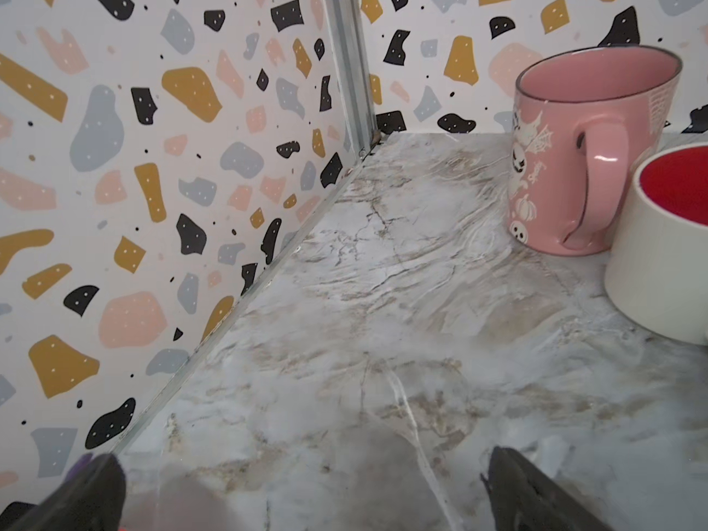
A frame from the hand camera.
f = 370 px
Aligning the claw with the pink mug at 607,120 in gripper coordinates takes 0.17m to the right and 0.06m up.
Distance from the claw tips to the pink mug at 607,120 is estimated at 0.24m.
